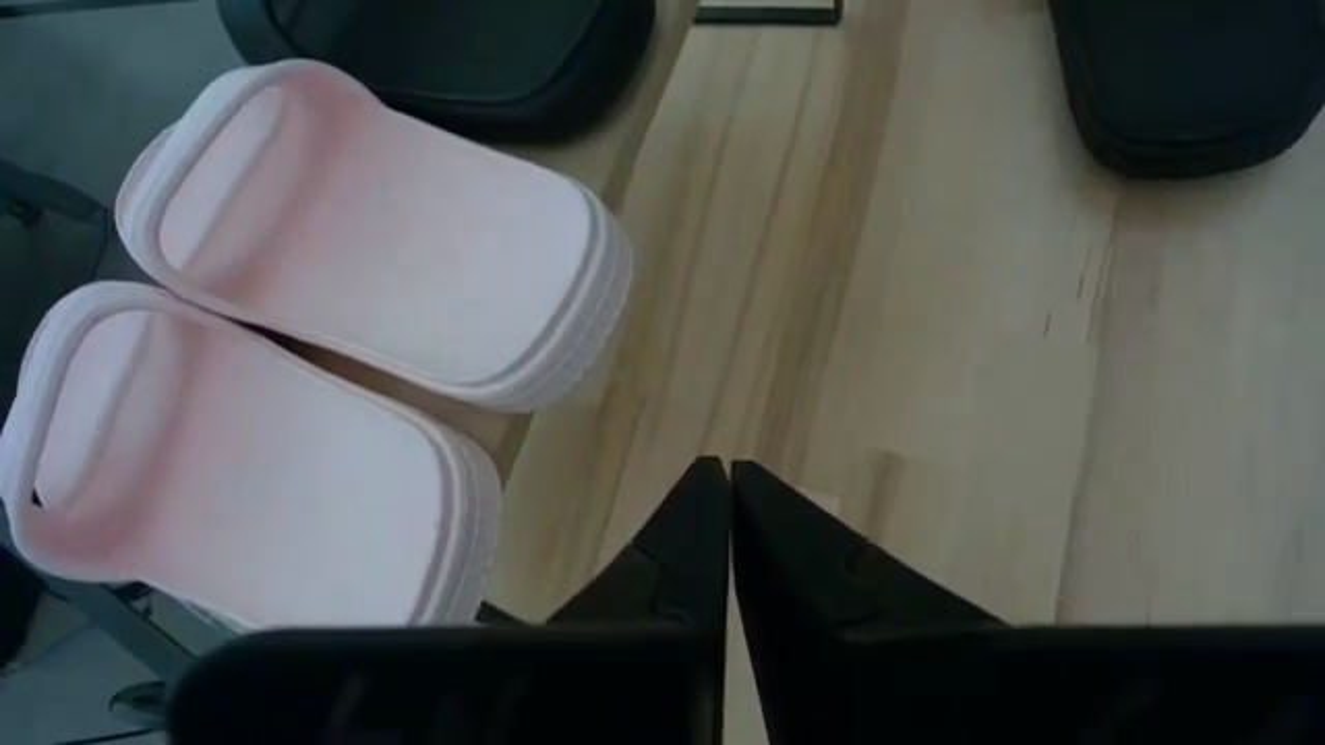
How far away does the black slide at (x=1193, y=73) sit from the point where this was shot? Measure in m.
I'd say 0.284 m.
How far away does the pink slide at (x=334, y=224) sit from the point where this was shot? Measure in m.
I'd say 0.240 m.
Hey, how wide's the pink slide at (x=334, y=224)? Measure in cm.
I'd put it at 8.4 cm.
